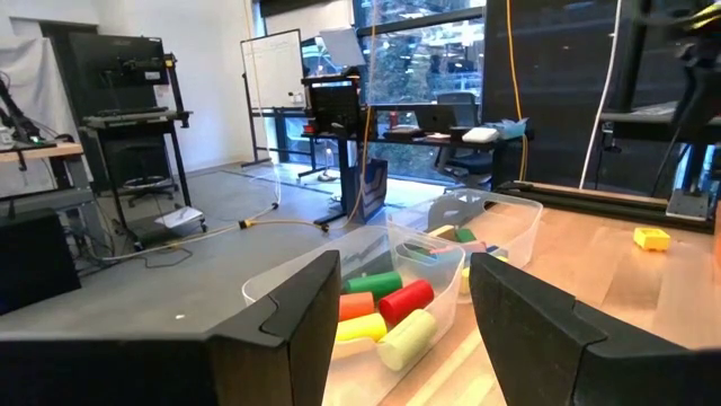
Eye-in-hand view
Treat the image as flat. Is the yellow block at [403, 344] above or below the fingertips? below
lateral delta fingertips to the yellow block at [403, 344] 25 mm to the right
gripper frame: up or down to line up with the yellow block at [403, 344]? down
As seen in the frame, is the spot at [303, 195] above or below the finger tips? above
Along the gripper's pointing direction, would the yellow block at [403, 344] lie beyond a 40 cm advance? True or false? false
